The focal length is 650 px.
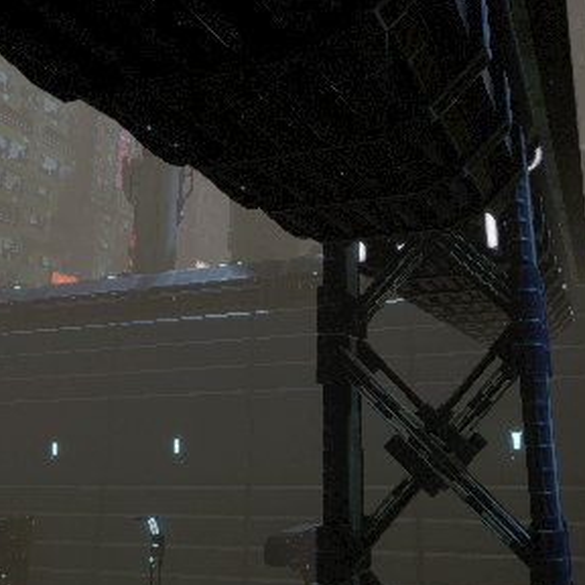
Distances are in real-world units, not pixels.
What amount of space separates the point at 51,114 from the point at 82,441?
1942 inches

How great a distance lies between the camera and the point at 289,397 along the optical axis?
2338cm

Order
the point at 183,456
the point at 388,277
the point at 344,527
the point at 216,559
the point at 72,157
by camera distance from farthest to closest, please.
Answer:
the point at 72,157 → the point at 183,456 → the point at 216,559 → the point at 388,277 → the point at 344,527

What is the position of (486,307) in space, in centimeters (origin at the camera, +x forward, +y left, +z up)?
(1387, -430, -32)

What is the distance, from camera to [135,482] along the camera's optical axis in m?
26.0

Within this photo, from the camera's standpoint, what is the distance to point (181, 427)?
25.3 m

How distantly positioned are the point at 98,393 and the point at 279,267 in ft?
27.7

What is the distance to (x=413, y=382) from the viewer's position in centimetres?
2178

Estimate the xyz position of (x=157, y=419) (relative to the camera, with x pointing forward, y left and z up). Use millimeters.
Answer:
(25830, 4786, -4585)

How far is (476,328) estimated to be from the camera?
16987mm

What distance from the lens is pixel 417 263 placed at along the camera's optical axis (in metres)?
9.71

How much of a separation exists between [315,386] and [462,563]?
7243mm

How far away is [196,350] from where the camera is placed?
83.3 ft

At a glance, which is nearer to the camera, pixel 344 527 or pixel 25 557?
pixel 344 527

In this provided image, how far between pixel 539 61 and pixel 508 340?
344 cm

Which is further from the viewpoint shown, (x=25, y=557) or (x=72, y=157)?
(x=72, y=157)

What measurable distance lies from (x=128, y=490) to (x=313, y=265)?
1050cm

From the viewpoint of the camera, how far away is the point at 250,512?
23.4 m

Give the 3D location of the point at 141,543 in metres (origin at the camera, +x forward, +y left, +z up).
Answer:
(25.09, 5.08, -8.71)

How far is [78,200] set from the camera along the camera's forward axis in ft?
230

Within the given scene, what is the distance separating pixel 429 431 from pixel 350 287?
2.29 metres

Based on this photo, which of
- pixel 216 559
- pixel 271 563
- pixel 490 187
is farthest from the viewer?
pixel 216 559

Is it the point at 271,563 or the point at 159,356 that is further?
the point at 159,356
